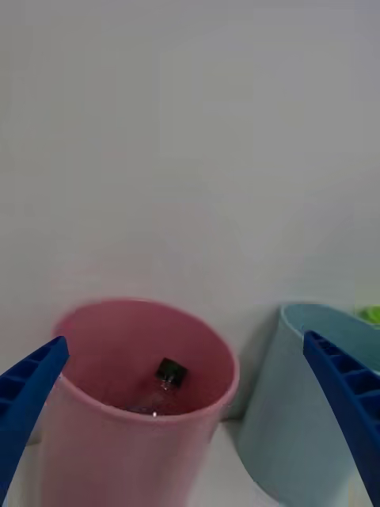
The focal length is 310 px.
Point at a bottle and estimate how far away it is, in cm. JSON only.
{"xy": [161, 393], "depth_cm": 37.3}
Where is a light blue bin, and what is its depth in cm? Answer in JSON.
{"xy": [288, 436], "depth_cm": 37.7}
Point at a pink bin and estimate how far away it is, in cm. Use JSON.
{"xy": [85, 449], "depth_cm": 21.5}
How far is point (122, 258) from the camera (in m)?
0.351
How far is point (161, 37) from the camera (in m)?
0.291
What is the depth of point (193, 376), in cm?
33.7
